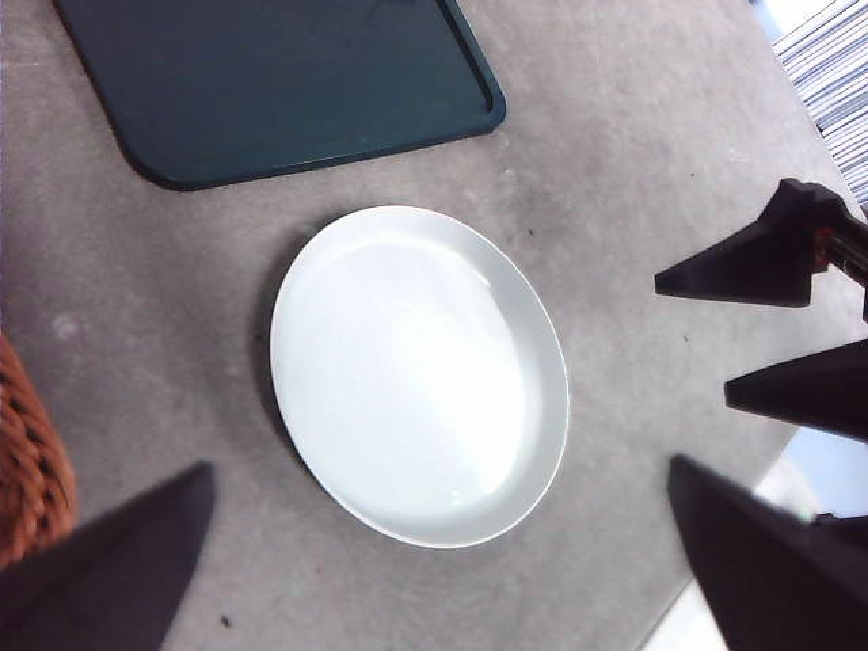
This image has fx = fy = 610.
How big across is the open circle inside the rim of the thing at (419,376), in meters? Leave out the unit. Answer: 0.177
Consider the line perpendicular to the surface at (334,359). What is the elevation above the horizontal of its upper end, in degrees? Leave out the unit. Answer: 87
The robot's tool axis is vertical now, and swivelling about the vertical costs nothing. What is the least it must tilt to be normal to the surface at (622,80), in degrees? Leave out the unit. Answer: 0
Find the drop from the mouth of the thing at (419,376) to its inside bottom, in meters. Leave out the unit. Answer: 0.014
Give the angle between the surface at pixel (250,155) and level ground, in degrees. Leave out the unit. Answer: 3
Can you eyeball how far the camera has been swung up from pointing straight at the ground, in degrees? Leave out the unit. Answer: 39
